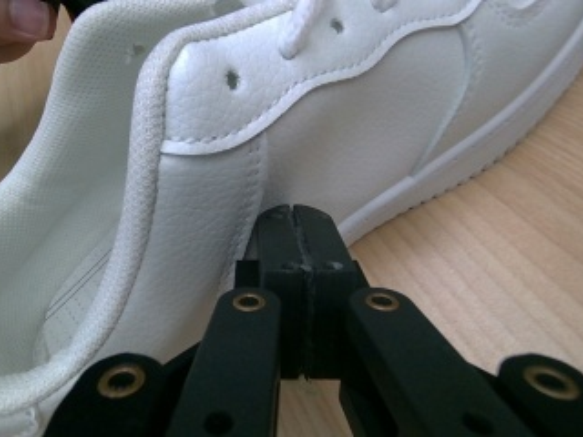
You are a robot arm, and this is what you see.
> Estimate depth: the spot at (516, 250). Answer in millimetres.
141 millimetres
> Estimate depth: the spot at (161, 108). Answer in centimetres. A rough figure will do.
8 centimetres
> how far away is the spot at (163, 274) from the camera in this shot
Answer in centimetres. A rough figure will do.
9 centimetres
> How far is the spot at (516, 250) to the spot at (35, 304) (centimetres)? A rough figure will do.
18 centimetres
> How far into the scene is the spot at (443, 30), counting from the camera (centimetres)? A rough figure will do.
12 centimetres
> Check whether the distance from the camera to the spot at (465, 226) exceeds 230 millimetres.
no
